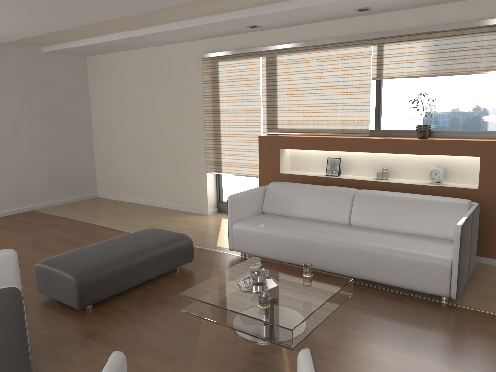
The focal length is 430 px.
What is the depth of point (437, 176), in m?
4.47
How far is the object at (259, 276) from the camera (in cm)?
314.8
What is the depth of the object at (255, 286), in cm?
309.5
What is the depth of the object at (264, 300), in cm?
275.2
